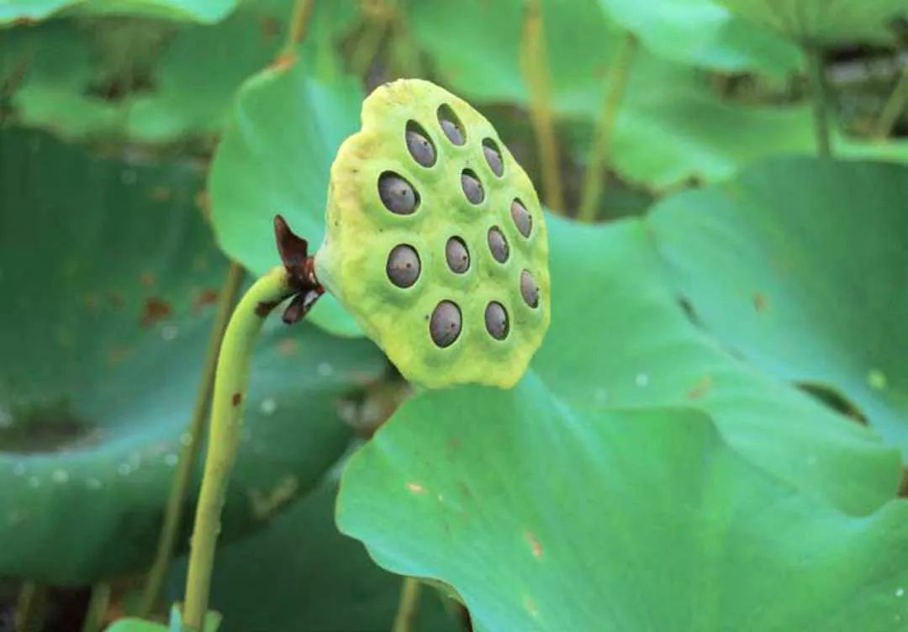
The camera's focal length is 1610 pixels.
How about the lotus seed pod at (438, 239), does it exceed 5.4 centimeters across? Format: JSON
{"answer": true}

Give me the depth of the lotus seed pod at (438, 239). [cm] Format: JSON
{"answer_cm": 51.3}

